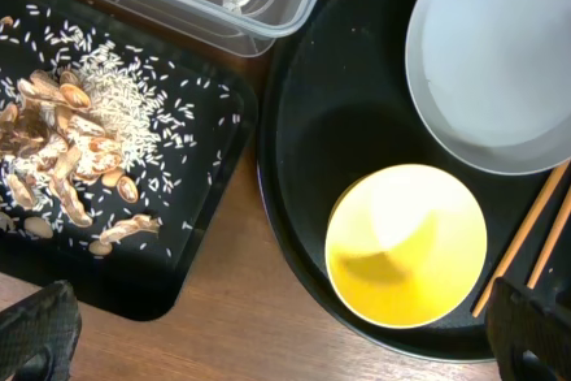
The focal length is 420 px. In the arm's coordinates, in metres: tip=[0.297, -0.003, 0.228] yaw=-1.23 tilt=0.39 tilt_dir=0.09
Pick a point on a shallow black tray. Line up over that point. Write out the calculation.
Shallow black tray: at (127, 282)
Where the gripper would land: (255, 173)
Gap right in the image ≈ -0.097 m
Gap up in the image ≈ -0.086 m
Image right, in the arm's axes = (cos(yaw), sin(yaw)) = (cos(-1.23), sin(-1.23)) = (0.334, -0.942)
Image up, in the arm's axes = (-sin(yaw), cos(yaw)) = (0.942, 0.334)
Move = gap right × image right + gap up × image up = -0.097 × (0.334, -0.942) + (-0.086) × (0.942, 0.334) = (-0.113, 0.063) m
Target = tip + move = (0.297, -0.003) + (-0.113, 0.063) = (0.184, 0.060) m
Distance to move = √((-0.113)² + 0.063²) = 0.129 m
Lined up before the move (within 0.02 m)? 0.129 ≥ 0.02, so no
